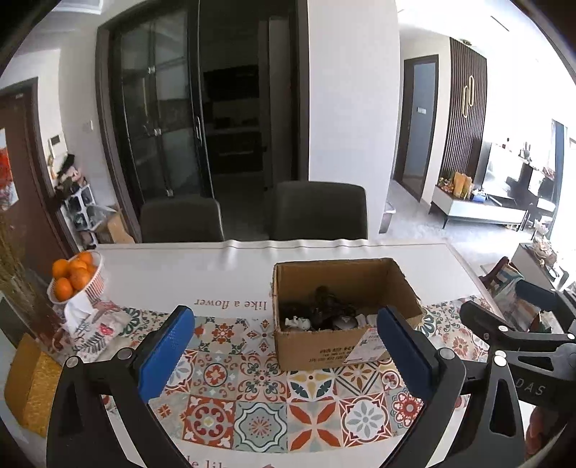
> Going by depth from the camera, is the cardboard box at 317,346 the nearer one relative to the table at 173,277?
Yes
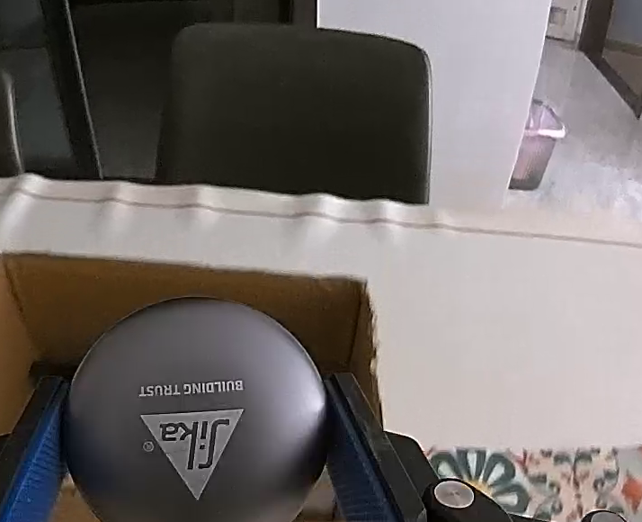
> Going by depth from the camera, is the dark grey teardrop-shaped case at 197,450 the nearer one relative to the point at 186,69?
Yes
